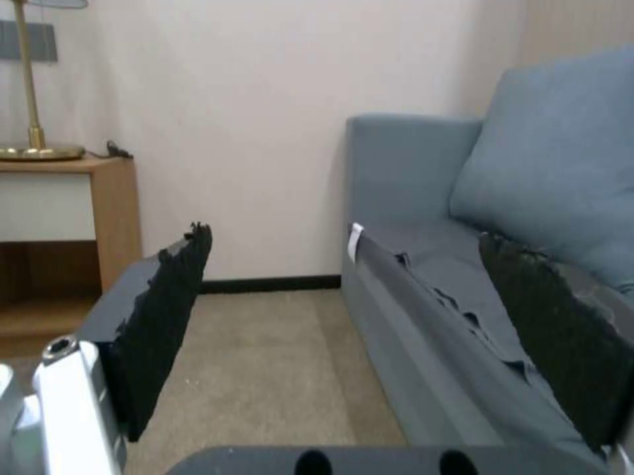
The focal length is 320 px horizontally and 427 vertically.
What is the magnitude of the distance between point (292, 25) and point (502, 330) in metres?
1.107

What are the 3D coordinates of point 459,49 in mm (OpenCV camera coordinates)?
(604, -609, 1365)

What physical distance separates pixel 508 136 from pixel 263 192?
35.29 inches

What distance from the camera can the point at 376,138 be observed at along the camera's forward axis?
4.011 feet

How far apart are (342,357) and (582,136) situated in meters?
0.796

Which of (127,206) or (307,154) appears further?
(307,154)

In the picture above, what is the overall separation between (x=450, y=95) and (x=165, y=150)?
1.196 meters

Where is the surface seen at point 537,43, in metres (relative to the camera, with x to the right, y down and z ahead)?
(0.905, -0.605, 1.312)

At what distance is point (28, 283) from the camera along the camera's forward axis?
1.165 meters

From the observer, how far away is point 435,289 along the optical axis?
637 millimetres

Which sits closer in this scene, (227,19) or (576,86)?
(576,86)

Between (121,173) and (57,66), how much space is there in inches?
15.37

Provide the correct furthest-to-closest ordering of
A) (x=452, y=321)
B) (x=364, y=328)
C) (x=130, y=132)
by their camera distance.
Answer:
1. (x=130, y=132)
2. (x=364, y=328)
3. (x=452, y=321)

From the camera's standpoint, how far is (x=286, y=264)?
1399 millimetres

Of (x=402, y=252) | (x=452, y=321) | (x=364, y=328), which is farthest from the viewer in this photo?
(x=364, y=328)

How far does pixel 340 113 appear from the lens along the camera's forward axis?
132.9 cm

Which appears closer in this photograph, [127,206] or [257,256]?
[127,206]

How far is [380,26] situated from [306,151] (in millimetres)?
480

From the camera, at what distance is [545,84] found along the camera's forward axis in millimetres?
973

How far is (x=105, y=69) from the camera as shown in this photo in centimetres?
115.6

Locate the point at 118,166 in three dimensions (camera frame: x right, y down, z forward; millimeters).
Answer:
(-666, -183, 1067)

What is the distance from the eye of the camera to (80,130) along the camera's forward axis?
1.174 m

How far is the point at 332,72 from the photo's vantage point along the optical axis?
1.296m
